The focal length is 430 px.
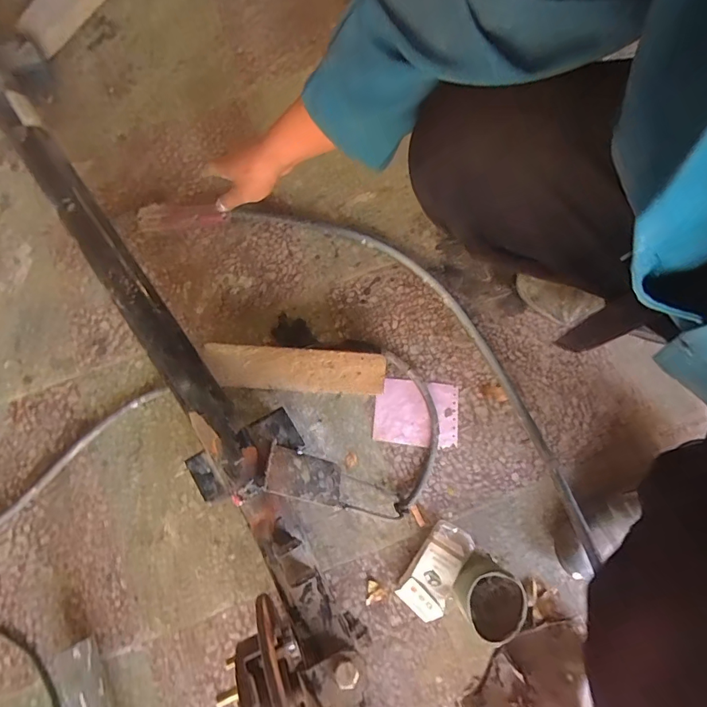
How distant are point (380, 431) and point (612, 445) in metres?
0.350

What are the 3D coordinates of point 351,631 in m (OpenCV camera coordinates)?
(-0.002, 0.340, 0.524)

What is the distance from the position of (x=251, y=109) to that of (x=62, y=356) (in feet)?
1.763

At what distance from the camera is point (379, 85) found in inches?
15.45

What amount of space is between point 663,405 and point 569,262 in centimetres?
41.9

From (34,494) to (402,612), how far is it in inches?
22.43

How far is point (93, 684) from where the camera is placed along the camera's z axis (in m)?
0.554

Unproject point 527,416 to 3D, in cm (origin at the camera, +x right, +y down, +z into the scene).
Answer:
(25.5, 9.3, 62.7)

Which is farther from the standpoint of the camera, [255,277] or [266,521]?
[255,277]

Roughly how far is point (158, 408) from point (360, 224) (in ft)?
1.439

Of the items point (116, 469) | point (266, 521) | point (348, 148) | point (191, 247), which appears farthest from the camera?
point (191, 247)

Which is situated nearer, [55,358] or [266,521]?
[266,521]

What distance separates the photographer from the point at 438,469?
0.644 meters

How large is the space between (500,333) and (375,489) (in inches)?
12.32

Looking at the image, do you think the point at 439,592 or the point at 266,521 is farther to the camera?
the point at 439,592

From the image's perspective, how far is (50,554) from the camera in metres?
0.627

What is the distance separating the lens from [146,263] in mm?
720

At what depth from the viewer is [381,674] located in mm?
590

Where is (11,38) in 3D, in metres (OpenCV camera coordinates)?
(-0.617, -0.567, 0.771)

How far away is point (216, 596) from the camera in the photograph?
2.014 feet

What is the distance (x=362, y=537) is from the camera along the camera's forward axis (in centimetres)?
62.8

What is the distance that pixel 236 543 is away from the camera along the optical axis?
625 millimetres

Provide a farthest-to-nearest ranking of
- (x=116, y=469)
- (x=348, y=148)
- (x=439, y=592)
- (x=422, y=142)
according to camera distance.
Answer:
(x=116, y=469)
(x=439, y=592)
(x=348, y=148)
(x=422, y=142)
